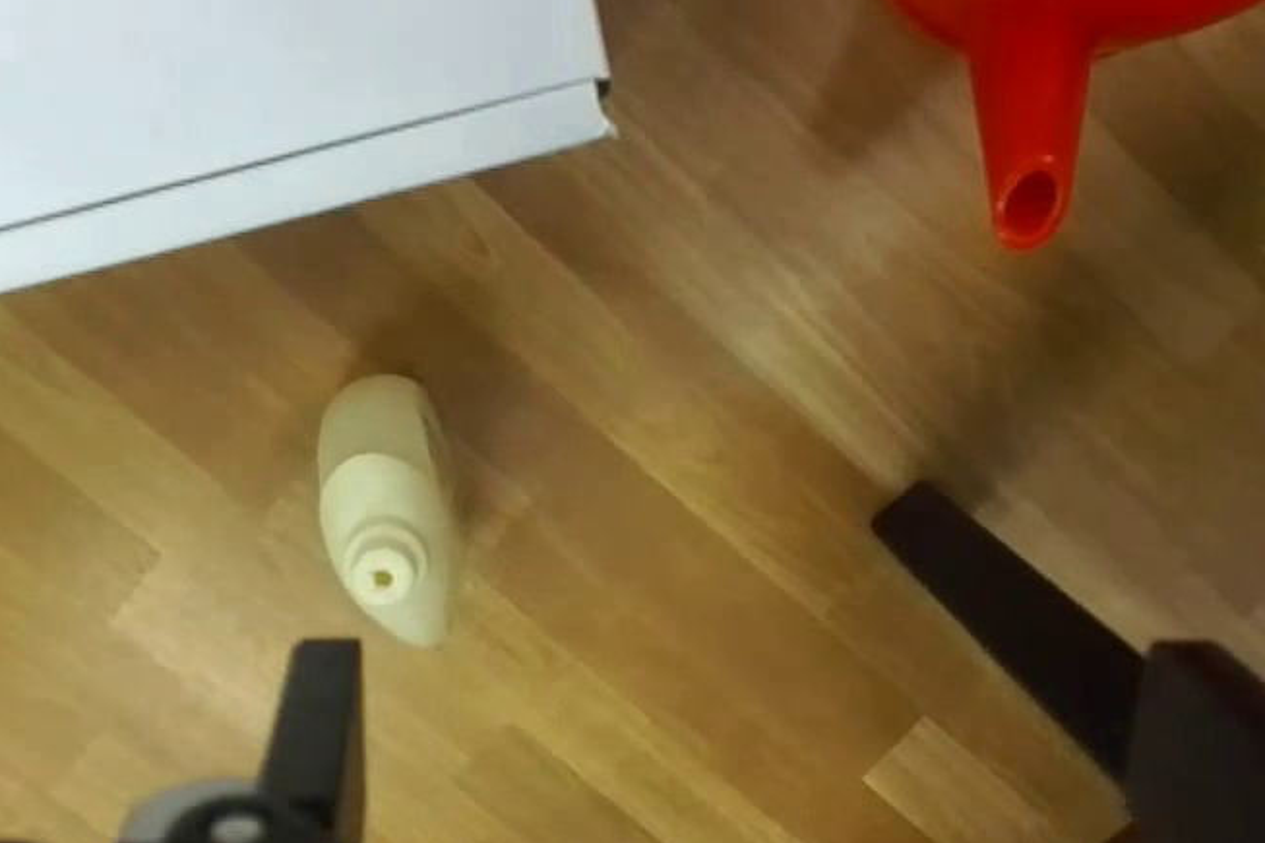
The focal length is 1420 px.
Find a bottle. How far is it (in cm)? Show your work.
Location: (392, 514)
Opposite edges: (320, 526), (453, 501)
Span in the image = sqrt((453 - 320)^2 + (526 - 501)^2) = 135 px
Physical span ≈ 3.0 cm
Distance = focal length * physical span / span in the image = 1420 * 3.0 / 135 = 31.6 cm
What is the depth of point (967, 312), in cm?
37.8
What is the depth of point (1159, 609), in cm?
40.4
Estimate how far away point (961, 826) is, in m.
0.42
